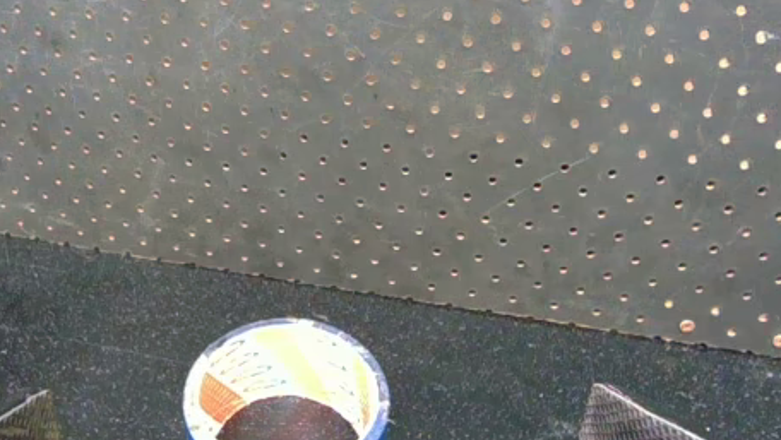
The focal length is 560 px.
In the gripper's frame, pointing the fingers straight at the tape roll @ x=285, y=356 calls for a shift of 2.2 centimetres left and 12.3 centimetres down.
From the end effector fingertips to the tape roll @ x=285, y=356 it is 19.4 centimetres.
